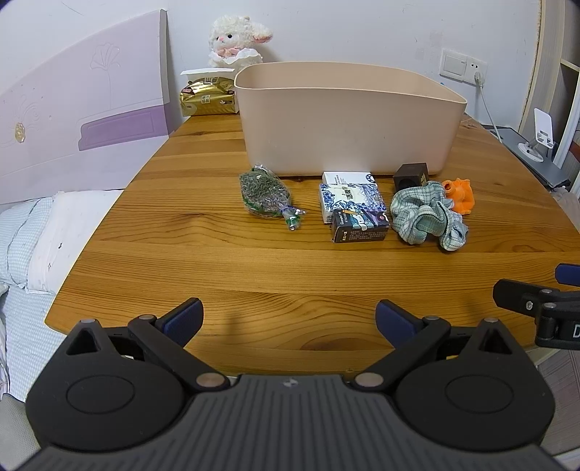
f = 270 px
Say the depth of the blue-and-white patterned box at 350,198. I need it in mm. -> 267 mm
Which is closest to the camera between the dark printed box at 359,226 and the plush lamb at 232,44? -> the dark printed box
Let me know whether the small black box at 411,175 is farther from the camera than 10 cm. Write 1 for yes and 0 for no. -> 1
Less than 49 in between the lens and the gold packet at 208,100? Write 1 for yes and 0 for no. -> 1
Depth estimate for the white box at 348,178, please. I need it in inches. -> 12.0 in
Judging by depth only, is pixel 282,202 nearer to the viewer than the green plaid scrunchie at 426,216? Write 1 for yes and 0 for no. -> 0
